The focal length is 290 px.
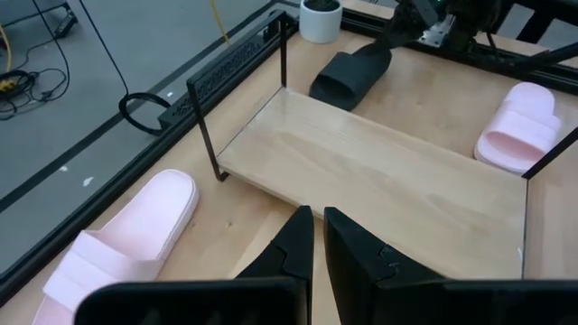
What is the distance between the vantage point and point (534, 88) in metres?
0.540

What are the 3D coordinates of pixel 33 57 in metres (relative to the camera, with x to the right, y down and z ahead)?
(-1.865, -0.784, 2.092)

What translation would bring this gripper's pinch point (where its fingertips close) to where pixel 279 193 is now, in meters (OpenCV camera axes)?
(-0.026, 0.018, 0.279)

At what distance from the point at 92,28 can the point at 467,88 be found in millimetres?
2802

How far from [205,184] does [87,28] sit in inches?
105.92

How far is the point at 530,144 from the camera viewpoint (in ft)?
1.481

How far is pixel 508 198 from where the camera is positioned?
0.389 meters

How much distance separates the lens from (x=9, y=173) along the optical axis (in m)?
1.473

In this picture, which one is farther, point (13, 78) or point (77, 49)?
point (77, 49)

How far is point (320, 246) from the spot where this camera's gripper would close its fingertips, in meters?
0.295

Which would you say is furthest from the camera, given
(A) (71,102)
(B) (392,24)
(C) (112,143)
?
(A) (71,102)

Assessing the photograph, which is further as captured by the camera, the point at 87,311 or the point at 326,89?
the point at 326,89

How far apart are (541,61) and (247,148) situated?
632mm

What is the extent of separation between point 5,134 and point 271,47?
185.3 cm

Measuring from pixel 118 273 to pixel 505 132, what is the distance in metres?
0.574

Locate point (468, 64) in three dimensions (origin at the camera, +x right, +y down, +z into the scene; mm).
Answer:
(401, -230, 657)

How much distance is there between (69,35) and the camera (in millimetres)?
2275

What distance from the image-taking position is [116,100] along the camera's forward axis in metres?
1.827

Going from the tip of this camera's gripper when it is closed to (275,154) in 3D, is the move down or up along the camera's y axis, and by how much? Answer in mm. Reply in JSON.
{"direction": "up", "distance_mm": 35}

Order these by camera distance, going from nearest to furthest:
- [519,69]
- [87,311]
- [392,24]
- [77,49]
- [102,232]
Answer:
[87,311] → [102,232] → [392,24] → [519,69] → [77,49]

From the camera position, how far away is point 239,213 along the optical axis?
41.7 centimetres

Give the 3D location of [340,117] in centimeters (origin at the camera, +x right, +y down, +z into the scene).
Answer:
(8.1, -7.8, 48.0)

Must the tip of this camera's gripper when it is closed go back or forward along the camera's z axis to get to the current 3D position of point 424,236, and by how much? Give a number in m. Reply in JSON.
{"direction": "forward", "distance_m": 0.247}

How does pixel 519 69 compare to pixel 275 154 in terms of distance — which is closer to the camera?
pixel 275 154

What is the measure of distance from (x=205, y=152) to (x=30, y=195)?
1.454 metres

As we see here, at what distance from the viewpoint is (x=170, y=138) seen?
1.568ft

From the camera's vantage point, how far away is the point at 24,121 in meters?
1.702
